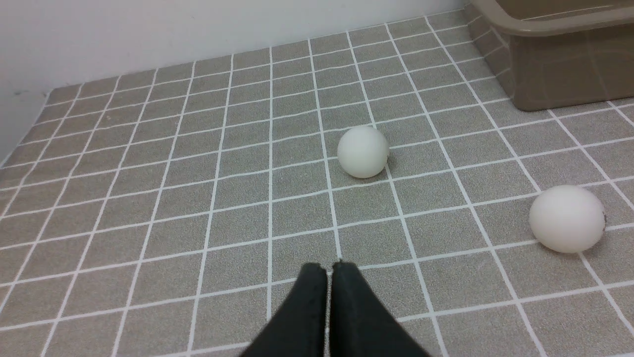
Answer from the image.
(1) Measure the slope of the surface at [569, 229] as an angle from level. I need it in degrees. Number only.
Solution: 74
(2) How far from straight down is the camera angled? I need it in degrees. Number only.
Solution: 49
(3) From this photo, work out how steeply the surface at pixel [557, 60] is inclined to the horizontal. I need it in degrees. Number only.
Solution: 77
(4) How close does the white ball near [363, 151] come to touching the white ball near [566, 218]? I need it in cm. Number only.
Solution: 11
